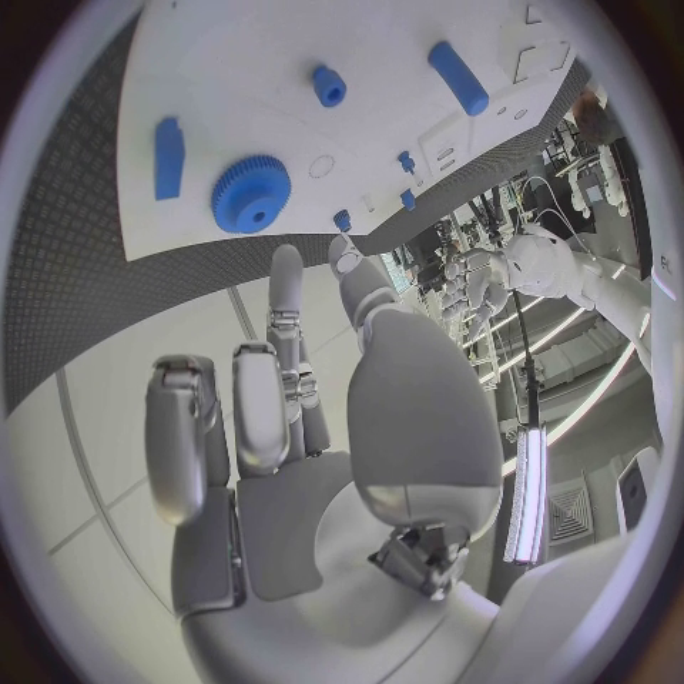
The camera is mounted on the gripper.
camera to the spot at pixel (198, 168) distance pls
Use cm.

8.2 cm

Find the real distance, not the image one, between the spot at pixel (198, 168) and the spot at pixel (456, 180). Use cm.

44.4 cm

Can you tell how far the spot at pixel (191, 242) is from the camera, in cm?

13.6 cm

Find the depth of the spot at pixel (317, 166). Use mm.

141 mm

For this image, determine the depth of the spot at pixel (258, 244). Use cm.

21.8 cm

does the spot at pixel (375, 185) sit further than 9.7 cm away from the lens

Yes

